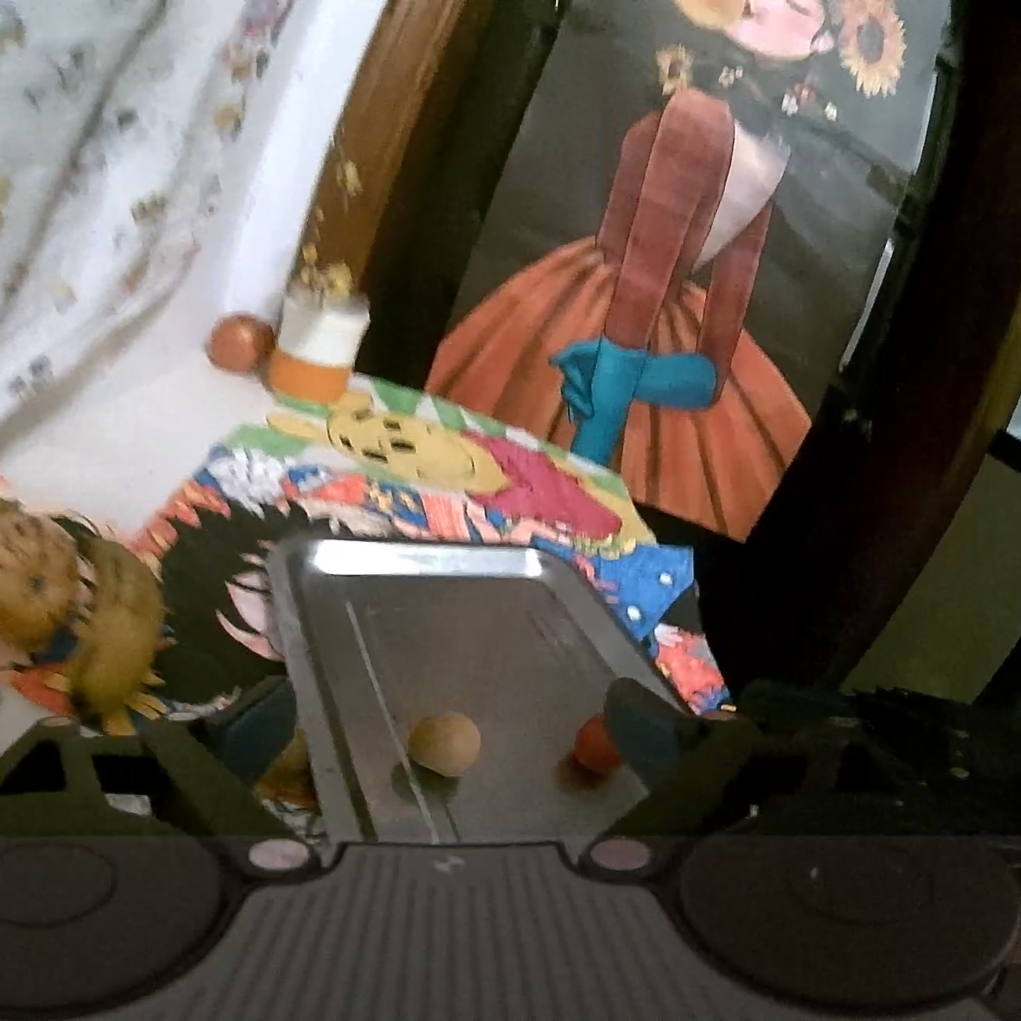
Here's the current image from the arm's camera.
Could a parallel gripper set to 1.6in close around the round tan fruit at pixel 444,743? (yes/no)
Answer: Yes
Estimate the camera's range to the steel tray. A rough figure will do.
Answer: 12in
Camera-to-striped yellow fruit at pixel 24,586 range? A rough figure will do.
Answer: 7in
